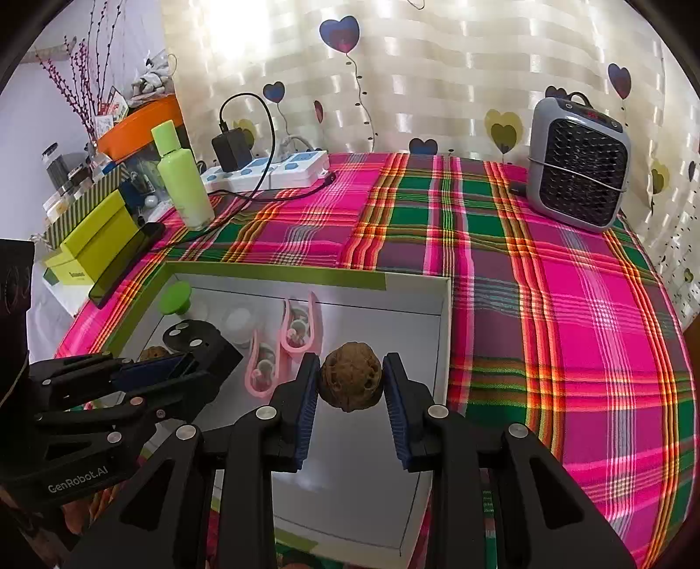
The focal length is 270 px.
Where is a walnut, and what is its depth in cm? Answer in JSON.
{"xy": [351, 372], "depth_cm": 10.2}
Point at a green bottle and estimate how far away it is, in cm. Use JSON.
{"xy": [178, 170], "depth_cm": 25.1}
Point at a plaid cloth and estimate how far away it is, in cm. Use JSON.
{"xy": [567, 342], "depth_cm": 13.5}
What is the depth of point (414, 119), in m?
0.342
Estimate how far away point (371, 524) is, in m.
0.094
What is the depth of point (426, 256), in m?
0.207
